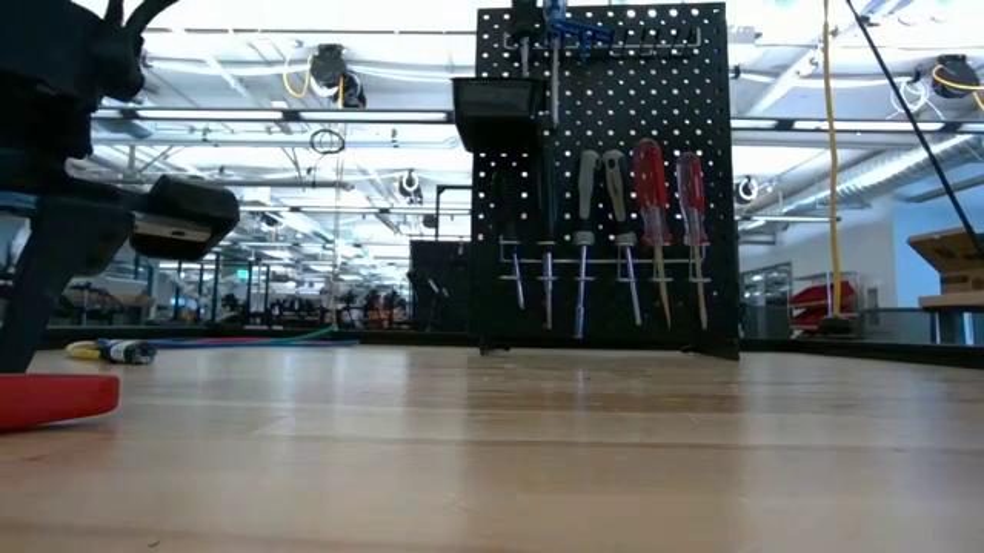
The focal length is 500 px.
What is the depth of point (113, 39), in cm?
17.8
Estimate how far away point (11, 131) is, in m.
0.189
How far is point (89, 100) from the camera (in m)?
0.172
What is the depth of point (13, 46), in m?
0.155
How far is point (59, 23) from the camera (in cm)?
16.4
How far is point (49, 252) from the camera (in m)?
0.194
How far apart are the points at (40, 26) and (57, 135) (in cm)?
5.2
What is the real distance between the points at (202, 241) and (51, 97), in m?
0.098
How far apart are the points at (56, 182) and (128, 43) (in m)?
0.068
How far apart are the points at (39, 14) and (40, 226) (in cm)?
7.6
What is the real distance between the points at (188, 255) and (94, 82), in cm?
11.8
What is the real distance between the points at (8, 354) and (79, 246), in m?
0.045
